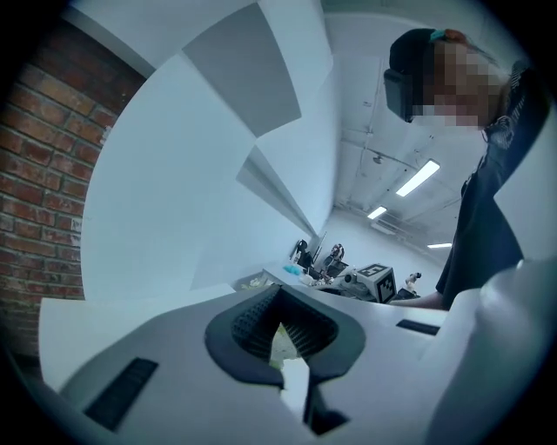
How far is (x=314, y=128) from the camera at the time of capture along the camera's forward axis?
0.946 metres

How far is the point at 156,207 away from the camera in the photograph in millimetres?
280

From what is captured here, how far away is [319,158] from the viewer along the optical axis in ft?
4.459

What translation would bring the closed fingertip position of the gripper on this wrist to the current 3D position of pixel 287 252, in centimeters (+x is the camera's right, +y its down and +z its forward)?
(15.5, 50.9, 229.5)

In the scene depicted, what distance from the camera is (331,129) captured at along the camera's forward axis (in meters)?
1.316

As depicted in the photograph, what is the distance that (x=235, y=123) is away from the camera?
0.374 meters

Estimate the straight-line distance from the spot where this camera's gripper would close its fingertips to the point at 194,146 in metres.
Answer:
0.414

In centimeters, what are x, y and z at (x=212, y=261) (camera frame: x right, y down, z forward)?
(-45.5, 26.8, 83.3)

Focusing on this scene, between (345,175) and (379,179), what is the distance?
83.3 cm

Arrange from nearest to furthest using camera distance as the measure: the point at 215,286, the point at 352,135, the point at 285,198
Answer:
the point at 215,286 → the point at 285,198 → the point at 352,135

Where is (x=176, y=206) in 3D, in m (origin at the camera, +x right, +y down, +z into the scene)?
(-0.305, -0.048, 0.332)

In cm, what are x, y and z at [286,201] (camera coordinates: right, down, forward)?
(8.8, -23.6, 144.5)

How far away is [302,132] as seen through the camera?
812 millimetres

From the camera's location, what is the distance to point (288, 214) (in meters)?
1.691

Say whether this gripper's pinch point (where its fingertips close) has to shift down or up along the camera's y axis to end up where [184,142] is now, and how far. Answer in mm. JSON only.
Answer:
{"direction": "up", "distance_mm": 270}

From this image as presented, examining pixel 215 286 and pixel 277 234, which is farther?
pixel 277 234

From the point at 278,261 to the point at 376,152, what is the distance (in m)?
2.607

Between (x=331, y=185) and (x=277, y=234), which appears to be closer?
(x=277, y=234)

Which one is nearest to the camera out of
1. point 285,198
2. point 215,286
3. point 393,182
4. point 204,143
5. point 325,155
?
point 204,143

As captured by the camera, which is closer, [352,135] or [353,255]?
[352,135]

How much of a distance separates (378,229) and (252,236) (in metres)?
5.036

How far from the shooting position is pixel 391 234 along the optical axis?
3.990 m

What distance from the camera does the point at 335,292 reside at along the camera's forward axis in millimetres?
245

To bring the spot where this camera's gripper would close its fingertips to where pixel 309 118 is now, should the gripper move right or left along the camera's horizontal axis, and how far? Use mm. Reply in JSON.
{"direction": "right", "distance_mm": 218}

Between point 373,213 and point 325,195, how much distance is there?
2244 mm

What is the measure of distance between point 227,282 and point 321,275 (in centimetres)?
124.0

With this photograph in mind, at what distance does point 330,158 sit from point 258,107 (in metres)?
1.739
